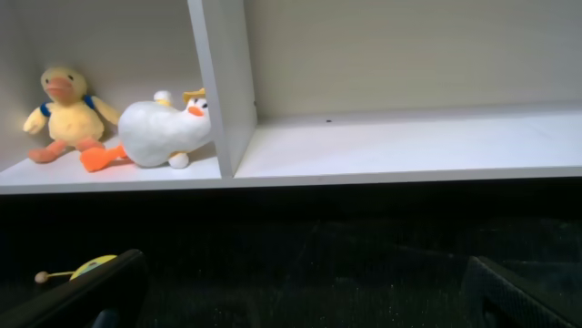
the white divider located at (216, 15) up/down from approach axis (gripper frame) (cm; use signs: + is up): 6.7
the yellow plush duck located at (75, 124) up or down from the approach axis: down
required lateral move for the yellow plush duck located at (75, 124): left
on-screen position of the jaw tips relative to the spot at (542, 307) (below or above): above
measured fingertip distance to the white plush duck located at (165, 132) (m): 0.277
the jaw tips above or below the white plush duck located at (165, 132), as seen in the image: below
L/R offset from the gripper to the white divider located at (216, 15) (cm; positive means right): -7.5
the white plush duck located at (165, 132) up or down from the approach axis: down
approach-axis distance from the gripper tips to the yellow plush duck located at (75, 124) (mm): 309
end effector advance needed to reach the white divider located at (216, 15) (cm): 24.5
